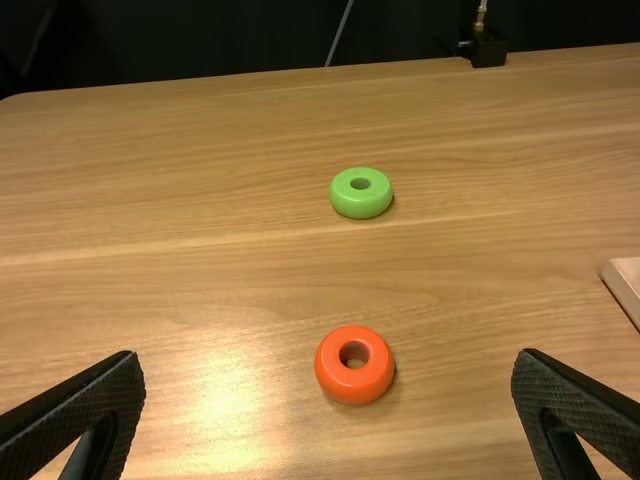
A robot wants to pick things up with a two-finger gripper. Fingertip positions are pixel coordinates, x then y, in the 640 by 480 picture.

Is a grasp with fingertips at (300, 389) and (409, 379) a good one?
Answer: Yes

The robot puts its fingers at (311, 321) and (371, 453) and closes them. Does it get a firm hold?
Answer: Yes

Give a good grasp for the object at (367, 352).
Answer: [[296, 369], [411, 373]]

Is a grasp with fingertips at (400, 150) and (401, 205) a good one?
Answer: No

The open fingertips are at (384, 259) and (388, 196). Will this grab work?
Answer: No

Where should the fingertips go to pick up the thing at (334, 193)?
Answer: [[317, 198], [404, 199]]

